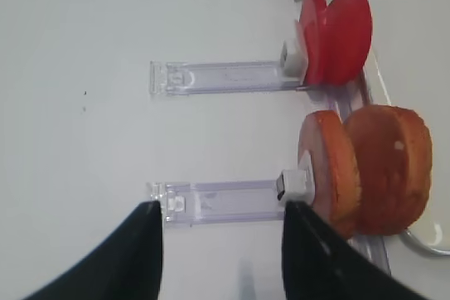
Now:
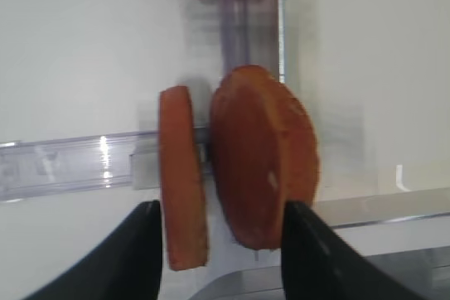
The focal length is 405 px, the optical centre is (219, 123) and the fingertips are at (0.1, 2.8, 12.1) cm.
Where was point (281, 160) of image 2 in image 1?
[402, 128]
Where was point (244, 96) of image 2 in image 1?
[365, 115]
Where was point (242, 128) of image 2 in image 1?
[365, 138]
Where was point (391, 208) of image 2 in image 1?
out of view
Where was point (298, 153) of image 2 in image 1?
[413, 123]
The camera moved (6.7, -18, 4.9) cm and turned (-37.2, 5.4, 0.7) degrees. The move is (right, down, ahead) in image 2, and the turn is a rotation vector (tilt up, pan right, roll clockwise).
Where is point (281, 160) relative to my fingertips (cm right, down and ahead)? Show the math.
Match in image 1: (402, 128)
Lens distortion: small
Without the rotation = (402, 128) rotated by (37.2, -5.4, -0.7) degrees = (392, -173)
Parallax in y = -173 - 160 = -333 px
Pixels from centre = -173 - 123 = -296 px
Depth = (focal length * move down - pixels from centre * move ahead) / parallax = (405 * (-18) - (-296) * 4.9) / (-333) = (-7290 - (-1450.4)) / (-333) = -5839.6 / (-333) = 17.5 cm
Right of the camera = (x - centre x) * depth / focal length = (281 - 219) * 17.5 / 405 = 2.7 cm
Down from the camera = (y - centre y) * depth / focal length = (160 - 123) * 17.5 / 405 = 1.6 cm
From the fingertips = (right, down, depth) - fingertips = (2.7, 1.6, 17.5) - (0.1, 2.8, 12.1) = (2.6, -1.2, 5.4) cm
Between the fingers? no
